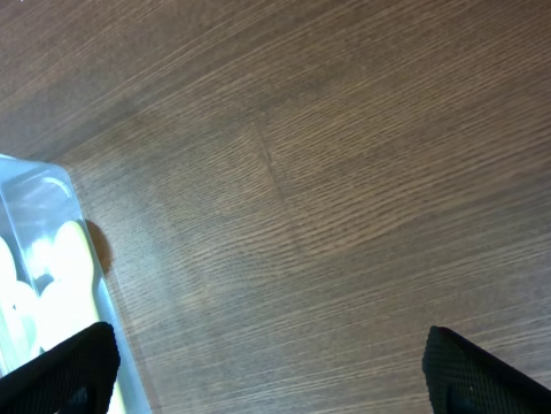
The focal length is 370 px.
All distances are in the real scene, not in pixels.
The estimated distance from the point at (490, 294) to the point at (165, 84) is 25.3 cm.
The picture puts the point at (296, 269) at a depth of 24.8 cm.
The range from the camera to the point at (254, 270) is 25.5 cm.
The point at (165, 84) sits 26.6 cm from the camera.
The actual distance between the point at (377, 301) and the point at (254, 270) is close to 8.3 cm.
